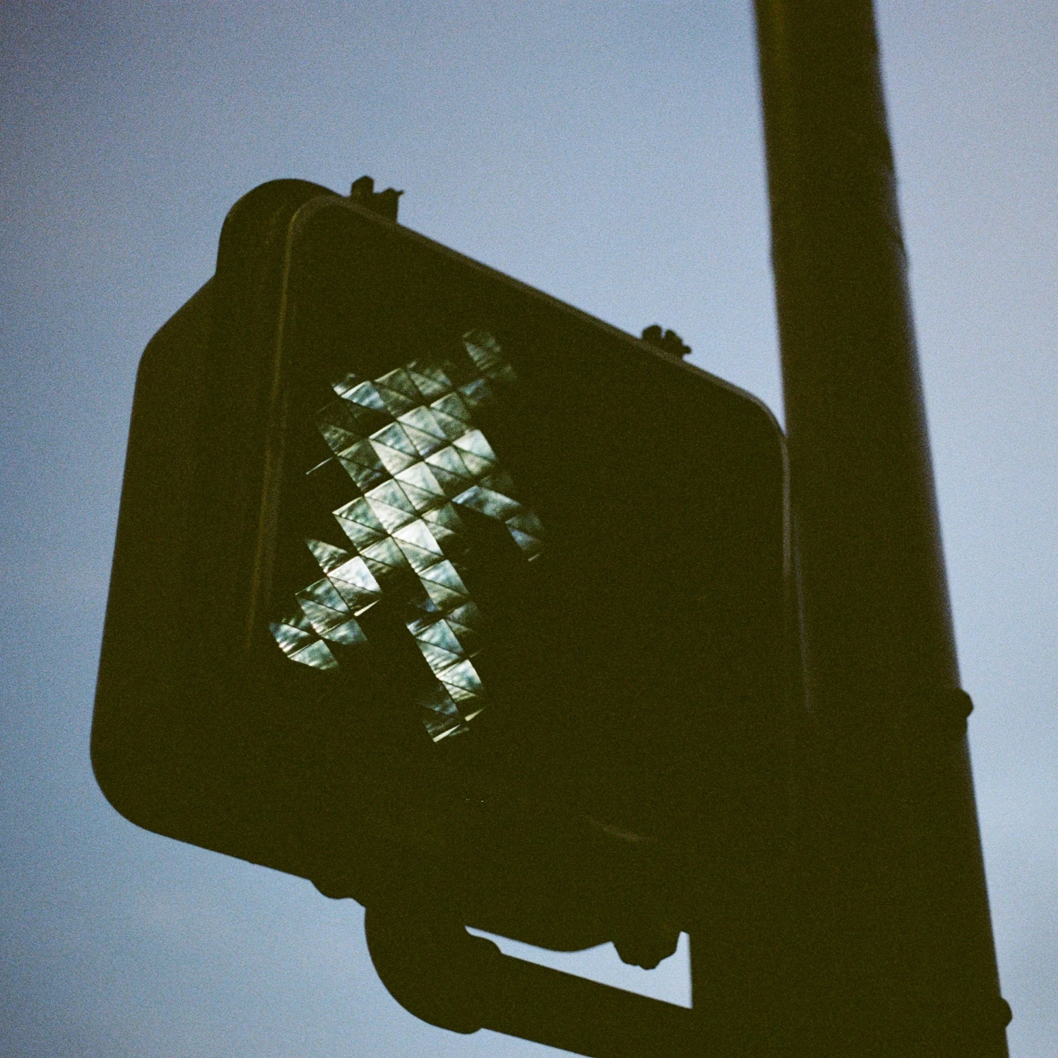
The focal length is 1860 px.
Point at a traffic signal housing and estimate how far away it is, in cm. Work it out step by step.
Location: (449, 596)
Edge pixels: (174, 315), (742, 915)
Apparent span = √((742 − 174)² + (915 − 315)²) = 826 px
True span ≈ 54.0 cm
Distance = focal length × true span / apparent span = 1860 × 54.0 / 826 = 121.6 cm
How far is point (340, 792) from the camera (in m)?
1.097
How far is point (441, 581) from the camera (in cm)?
122.9
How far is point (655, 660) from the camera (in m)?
1.382
